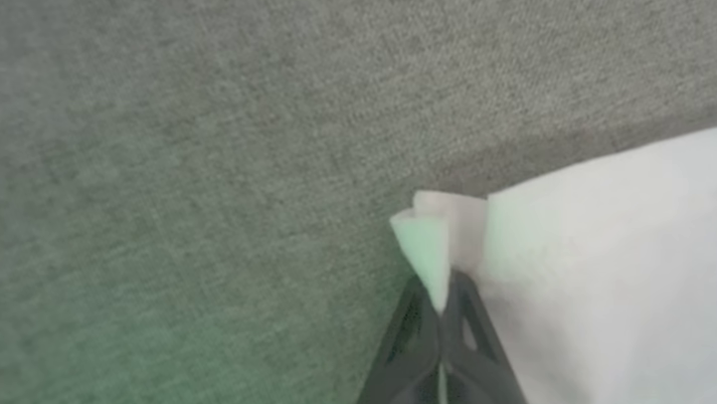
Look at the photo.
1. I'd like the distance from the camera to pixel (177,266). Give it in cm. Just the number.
9.5
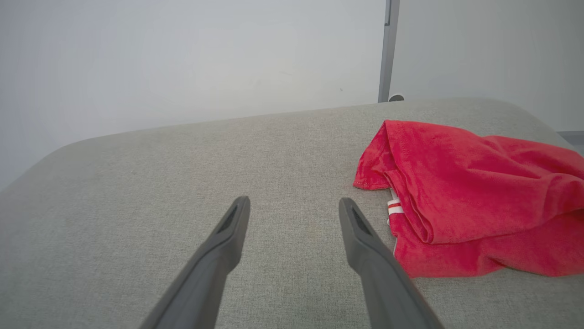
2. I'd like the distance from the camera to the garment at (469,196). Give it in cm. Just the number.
20.1
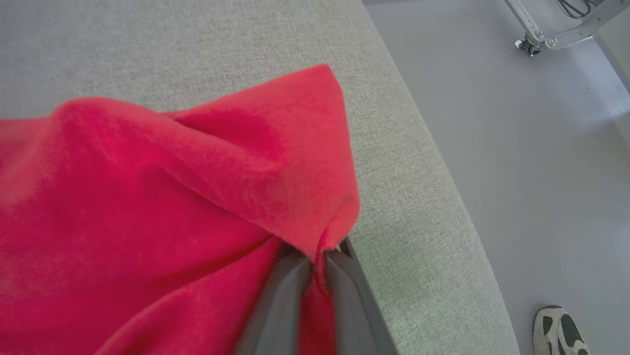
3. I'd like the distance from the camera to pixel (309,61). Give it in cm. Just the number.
19.1
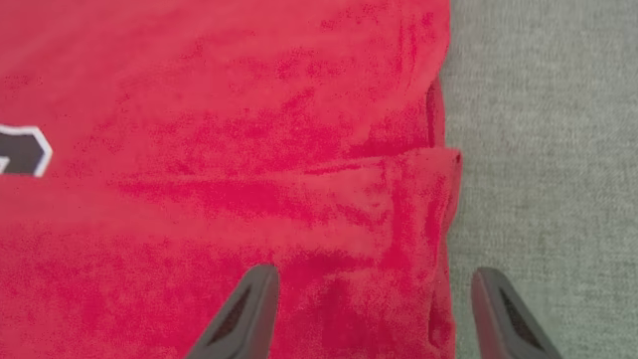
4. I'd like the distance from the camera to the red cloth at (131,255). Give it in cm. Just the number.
15.2
